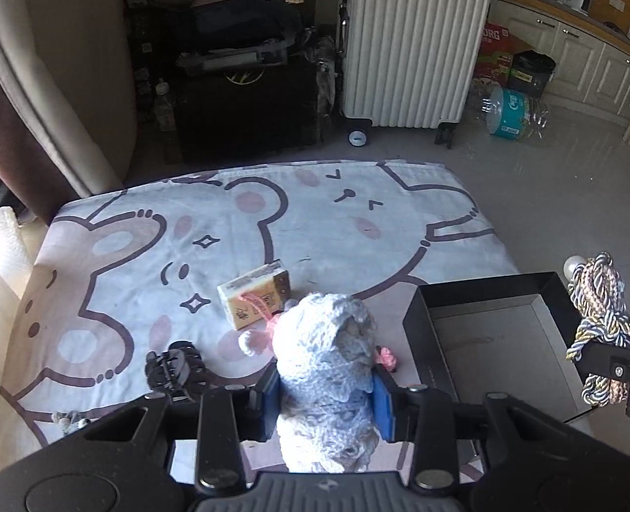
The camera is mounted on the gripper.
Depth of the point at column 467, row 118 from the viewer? Along the camera's viewing axis, the point at column 467, row 118 is 1.15 m out.
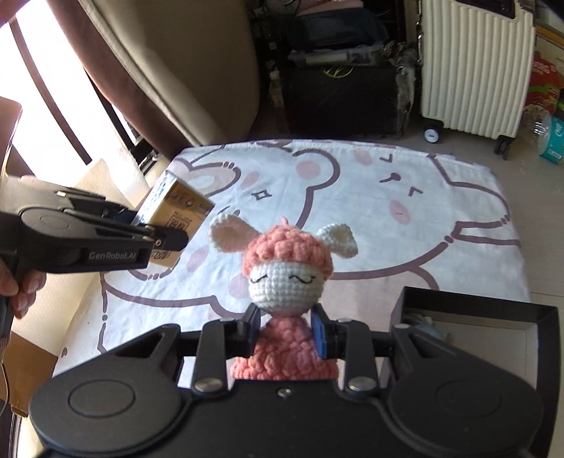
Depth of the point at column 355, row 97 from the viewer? Along the camera's viewing axis, the point at column 355, row 97 is 0.65 m out.
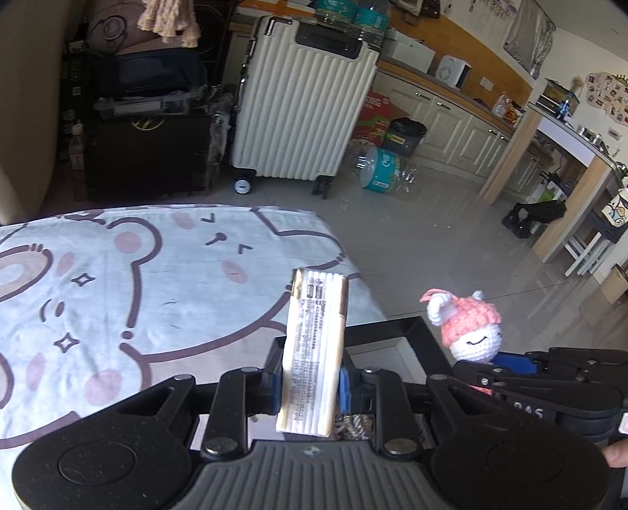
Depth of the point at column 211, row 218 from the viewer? Along the camera's viewing axis, the point at column 211, row 218 is 0.49 m out.
